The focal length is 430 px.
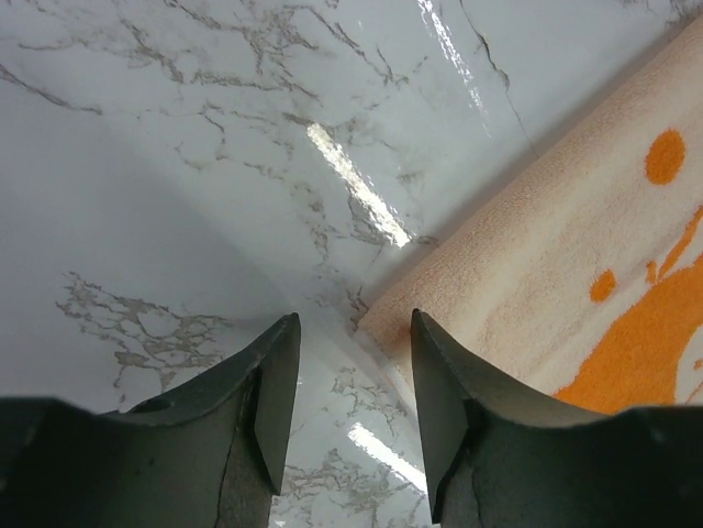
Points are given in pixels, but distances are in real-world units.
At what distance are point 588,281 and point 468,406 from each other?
154 mm

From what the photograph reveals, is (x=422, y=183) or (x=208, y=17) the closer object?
(x=208, y=17)

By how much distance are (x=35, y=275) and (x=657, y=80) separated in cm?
24.9

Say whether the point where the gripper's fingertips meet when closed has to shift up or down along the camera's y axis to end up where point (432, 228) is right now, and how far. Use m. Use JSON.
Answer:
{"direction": "up", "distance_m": 0.033}

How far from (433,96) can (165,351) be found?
0.124m

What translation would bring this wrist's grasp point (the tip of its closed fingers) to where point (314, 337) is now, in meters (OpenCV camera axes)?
(-0.014, 0.008, 0.009)

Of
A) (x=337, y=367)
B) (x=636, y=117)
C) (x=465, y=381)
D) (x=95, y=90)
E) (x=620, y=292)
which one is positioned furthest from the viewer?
(x=620, y=292)

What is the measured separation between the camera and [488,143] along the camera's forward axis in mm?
164

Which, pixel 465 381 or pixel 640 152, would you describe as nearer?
pixel 465 381

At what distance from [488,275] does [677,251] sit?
0.399 ft

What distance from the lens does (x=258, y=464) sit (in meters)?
0.089

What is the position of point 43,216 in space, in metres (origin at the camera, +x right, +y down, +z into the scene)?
(-0.084, -0.013, 0.114)

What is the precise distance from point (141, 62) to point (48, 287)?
6.7cm

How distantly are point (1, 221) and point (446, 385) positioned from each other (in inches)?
4.67

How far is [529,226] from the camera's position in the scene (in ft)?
0.581

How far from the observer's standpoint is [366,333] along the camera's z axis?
0.166 m

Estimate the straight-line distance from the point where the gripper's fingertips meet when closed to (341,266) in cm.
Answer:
1.9

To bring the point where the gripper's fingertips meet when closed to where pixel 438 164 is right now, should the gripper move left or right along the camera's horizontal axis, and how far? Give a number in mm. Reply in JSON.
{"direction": "right", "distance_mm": 31}

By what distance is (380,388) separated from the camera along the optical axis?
17.7cm

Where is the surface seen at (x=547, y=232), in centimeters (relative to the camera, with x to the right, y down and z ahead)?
(8.0, -1.4, 18.1)

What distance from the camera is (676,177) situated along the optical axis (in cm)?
20.3

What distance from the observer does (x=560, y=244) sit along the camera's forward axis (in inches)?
7.31

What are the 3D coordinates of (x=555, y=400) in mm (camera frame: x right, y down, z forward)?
(35, 24, 76)

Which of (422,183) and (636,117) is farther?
(636,117)

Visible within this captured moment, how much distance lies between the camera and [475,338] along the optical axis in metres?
0.180

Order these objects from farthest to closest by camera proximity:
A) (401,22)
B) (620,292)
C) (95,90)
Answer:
(620,292) → (401,22) → (95,90)

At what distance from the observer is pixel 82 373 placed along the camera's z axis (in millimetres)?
129
